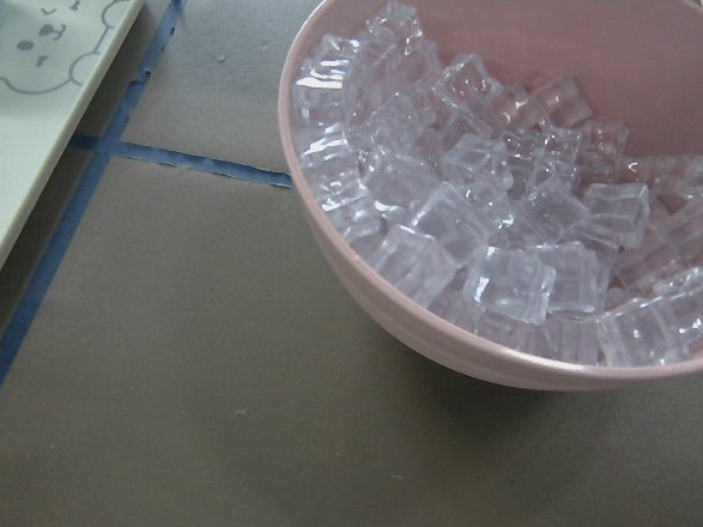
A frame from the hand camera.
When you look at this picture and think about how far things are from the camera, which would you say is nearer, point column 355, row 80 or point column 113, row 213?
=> Comparing point column 355, row 80 and point column 113, row 213, the smaller distance from the camera belongs to point column 355, row 80.
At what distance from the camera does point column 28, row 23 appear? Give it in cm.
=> The distance between the lens and point column 28, row 23 is 34.0 cm.
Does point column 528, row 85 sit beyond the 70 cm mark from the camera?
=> no
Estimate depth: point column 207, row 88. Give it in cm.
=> Measured from the camera, point column 207, row 88 is 33.0 cm away.
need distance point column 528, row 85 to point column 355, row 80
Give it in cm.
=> Between point column 528, row 85 and point column 355, row 80, the distance is 10.5 cm.
